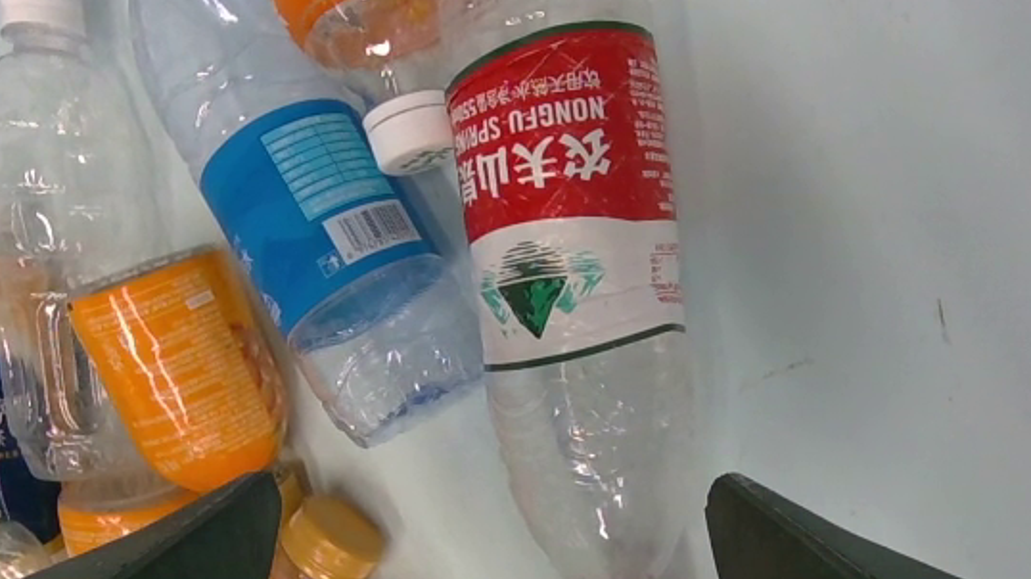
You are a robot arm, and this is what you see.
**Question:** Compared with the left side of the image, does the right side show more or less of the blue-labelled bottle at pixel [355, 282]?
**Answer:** Less.

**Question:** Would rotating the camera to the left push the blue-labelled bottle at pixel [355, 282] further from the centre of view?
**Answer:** No.

